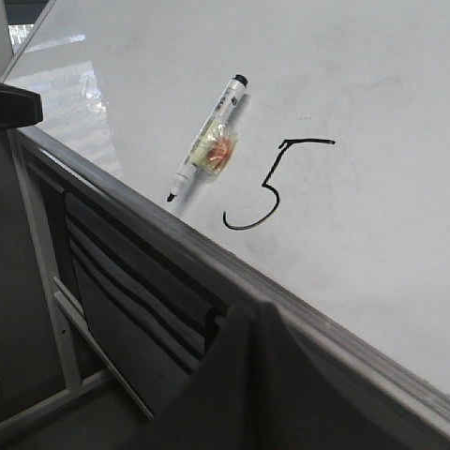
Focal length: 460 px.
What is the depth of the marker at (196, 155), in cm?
42.2
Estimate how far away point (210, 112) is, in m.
0.452
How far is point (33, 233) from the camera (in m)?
0.990
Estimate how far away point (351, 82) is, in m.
0.365
